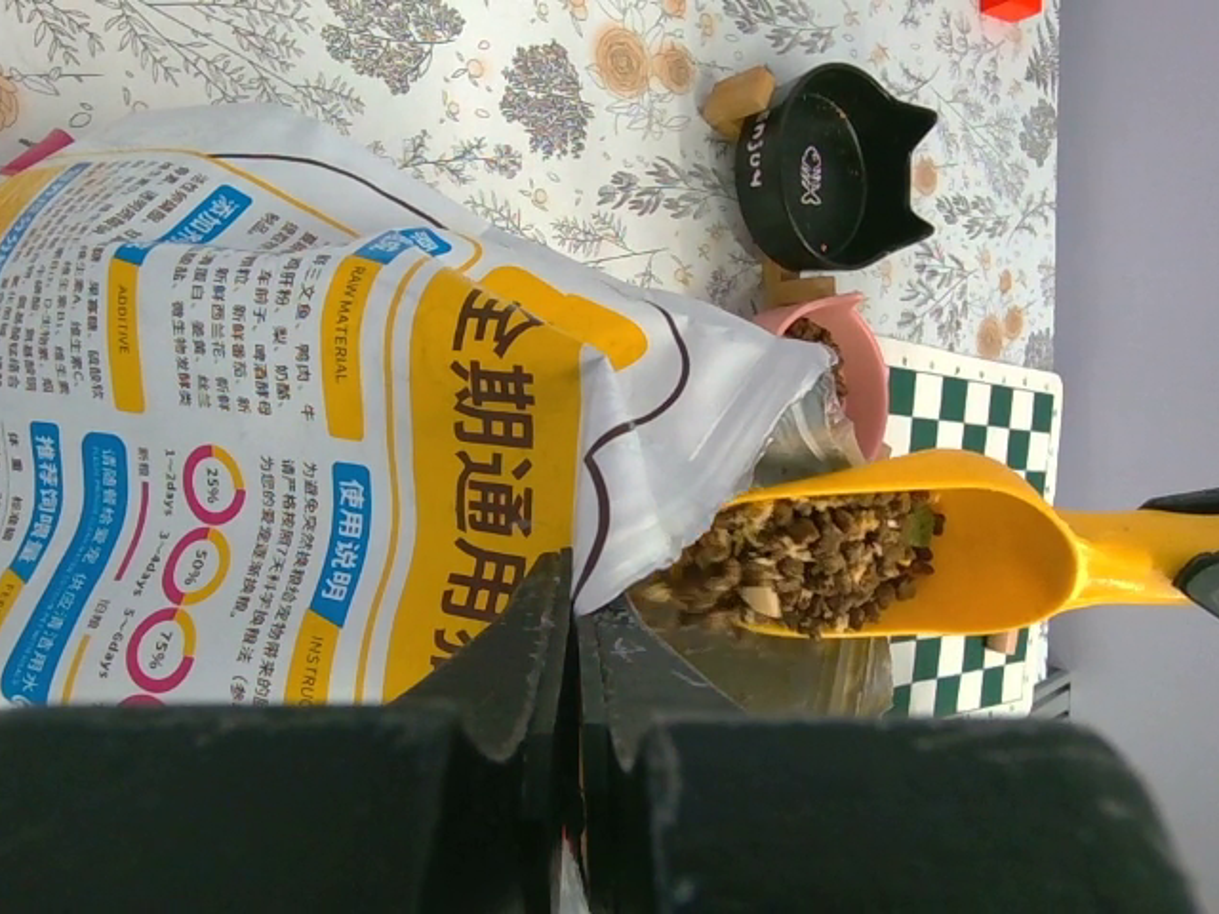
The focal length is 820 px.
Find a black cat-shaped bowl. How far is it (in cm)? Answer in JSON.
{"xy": [825, 147], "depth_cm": 54.1}
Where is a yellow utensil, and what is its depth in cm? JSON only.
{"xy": [1033, 560], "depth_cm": 24.2}
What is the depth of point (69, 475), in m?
0.195
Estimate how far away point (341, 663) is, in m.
0.158
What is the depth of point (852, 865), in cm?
3.0
